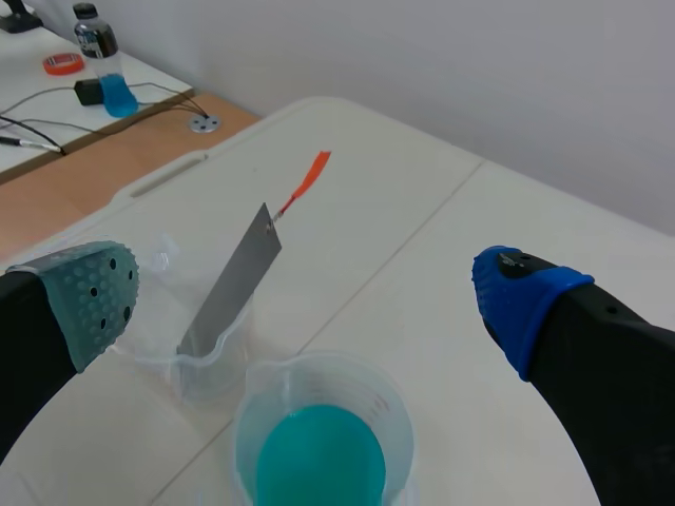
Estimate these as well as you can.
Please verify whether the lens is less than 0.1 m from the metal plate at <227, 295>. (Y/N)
N.
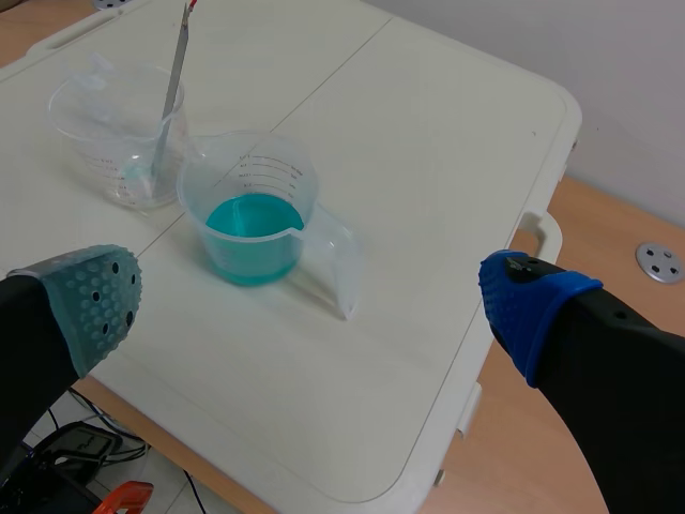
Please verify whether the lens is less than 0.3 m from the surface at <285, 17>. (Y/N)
N.
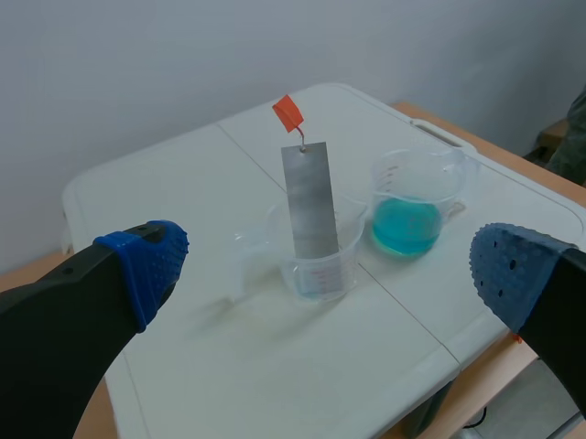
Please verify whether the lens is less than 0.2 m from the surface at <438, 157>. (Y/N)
N.
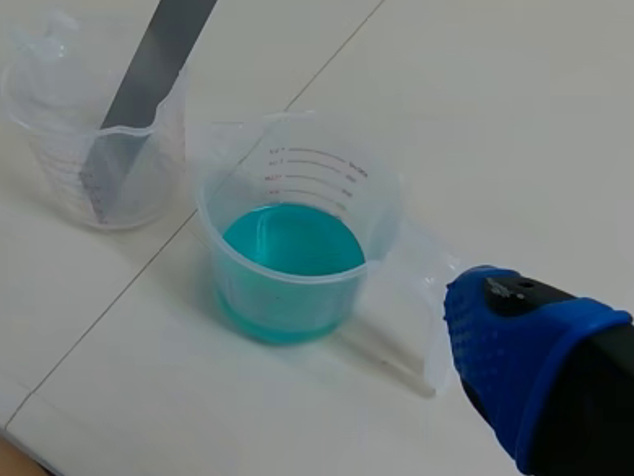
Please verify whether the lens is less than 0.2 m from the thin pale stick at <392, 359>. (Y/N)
N.
